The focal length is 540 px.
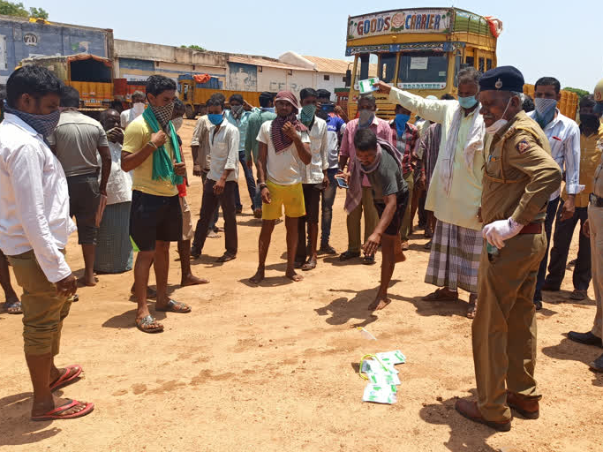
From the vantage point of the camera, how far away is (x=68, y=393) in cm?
361

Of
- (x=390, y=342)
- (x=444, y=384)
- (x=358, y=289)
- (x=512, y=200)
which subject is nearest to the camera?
(x=512, y=200)

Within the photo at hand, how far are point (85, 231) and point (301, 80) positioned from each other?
38.1m

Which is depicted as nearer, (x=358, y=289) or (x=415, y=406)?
(x=415, y=406)

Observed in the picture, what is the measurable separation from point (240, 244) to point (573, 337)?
187 inches

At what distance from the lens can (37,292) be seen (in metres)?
3.11

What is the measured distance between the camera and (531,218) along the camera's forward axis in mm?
2802

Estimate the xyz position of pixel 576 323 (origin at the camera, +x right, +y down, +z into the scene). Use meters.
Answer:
(2.52, 0.90, 4.91)

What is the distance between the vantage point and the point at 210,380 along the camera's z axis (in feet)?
12.3

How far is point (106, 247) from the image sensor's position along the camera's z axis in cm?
649

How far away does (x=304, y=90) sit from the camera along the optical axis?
650 cm

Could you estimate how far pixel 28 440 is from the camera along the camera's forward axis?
10.0ft

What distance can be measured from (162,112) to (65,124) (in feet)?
4.59

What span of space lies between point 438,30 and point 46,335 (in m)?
10.6

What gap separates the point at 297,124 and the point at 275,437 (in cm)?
387

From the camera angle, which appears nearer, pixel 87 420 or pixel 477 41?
pixel 87 420

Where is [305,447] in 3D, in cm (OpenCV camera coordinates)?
(2, 122, 298)

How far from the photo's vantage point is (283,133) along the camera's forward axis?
19.5ft

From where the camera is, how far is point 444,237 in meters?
5.19

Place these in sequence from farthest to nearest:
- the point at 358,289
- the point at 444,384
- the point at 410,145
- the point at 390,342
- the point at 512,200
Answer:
the point at 410,145
the point at 358,289
the point at 390,342
the point at 444,384
the point at 512,200

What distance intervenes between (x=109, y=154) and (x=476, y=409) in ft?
14.0

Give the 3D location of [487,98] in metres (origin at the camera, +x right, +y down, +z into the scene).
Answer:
(1.05, -0.72, 3.03)
